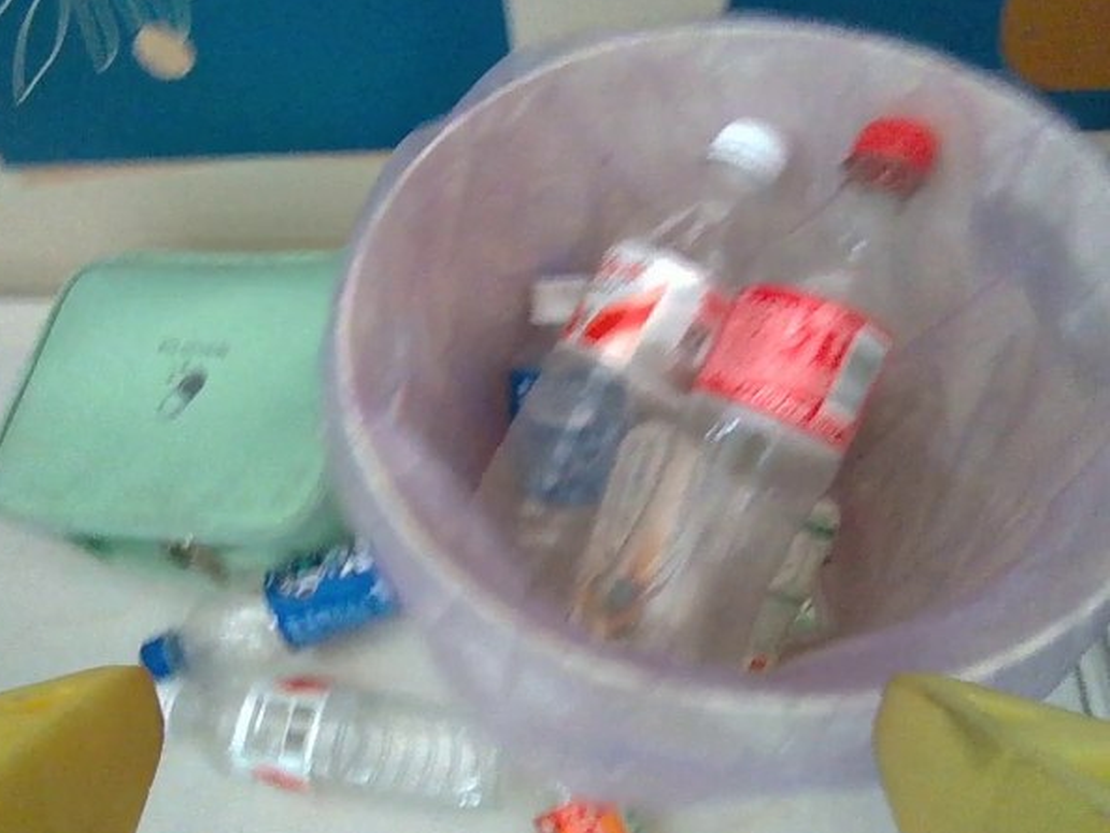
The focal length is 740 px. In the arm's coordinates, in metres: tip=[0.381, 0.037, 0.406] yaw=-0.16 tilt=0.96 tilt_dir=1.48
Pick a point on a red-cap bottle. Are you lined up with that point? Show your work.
Red-cap bottle: at (783, 368)
Going straight down, the gripper lands at: (558, 768)
Offset right in the picture ≈ 0.084 m
Offset up in the picture ≈ 0.136 m
Picture right, in the arm's axes = (cos(yaw), sin(yaw)) = (cos(-0.16), sin(-0.16)) = (0.987, -0.159)
Picture up, in the arm's axes = (-sin(yaw), cos(yaw)) = (0.159, 0.987)
Move = offset right · picture right + offset up · picture up = 0.084 · (0.987, -0.159) + 0.136 · (0.159, 0.987) = (0.105, 0.121) m
Goal = tip + move = (0.381, 0.037) + (0.105, 0.121) = (0.486, 0.158) m
Distance to move = √(0.105² + 0.121²) = 0.160 m
Lined up (within 0.02 m)? 0.160 ≥ 0.02, so no
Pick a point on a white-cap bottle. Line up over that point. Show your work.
White-cap bottle: at (636, 312)
Going straight down, the gripper lands at: (558, 768)
Offset right in the picture ≈ 0.035 m
Offset up in the picture ≈ 0.174 m
Picture right, in the arm's axes = (cos(yaw), sin(yaw)) = (cos(-0.16), sin(-0.16)) = (0.987, -0.159)
Picture up, in the arm's axes = (-sin(yaw), cos(yaw)) = (0.159, 0.987)
Move = offset right · picture right + offset up · picture up = 0.035 · (0.987, -0.159) + 0.174 · (0.159, 0.987) = (0.062, 0.166) m
Goal = tip + move = (0.381, 0.037) + (0.062, 0.166) = (0.443, 0.203) m
Distance to move = √(0.062² + 0.166²) = 0.177 m
Lined up before moving (within 0.02 m)? 0.177 ≥ 0.02, so no
